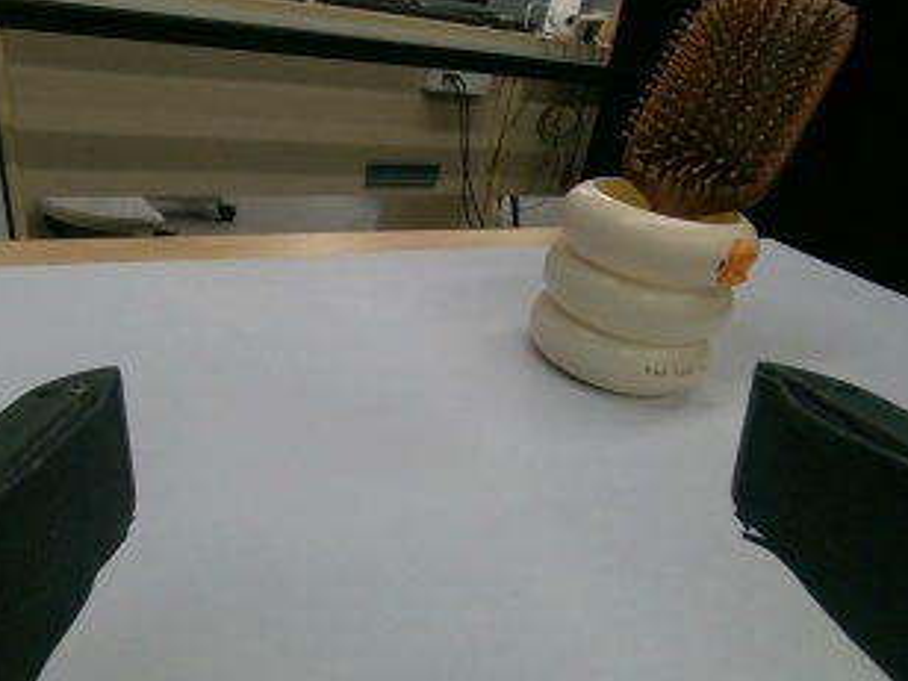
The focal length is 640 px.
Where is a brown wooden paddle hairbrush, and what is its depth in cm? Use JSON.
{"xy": [759, 48], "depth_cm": 32.3}
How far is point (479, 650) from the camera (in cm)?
19.9
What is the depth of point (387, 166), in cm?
161.2
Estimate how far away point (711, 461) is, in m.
0.307
